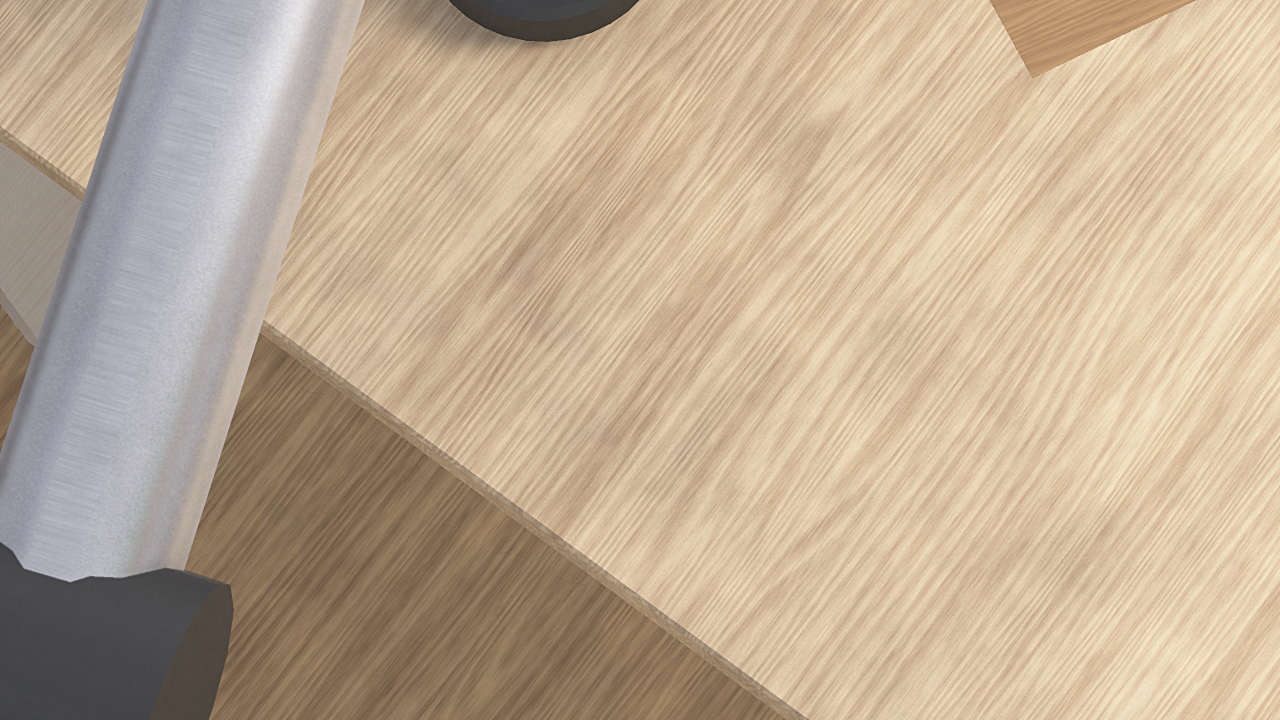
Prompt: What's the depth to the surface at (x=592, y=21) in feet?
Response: 5.5 feet

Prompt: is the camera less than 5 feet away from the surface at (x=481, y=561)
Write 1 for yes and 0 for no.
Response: 0

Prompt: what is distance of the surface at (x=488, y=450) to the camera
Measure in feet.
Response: 5.4 feet

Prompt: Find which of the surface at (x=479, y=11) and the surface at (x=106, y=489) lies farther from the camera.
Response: the surface at (x=479, y=11)

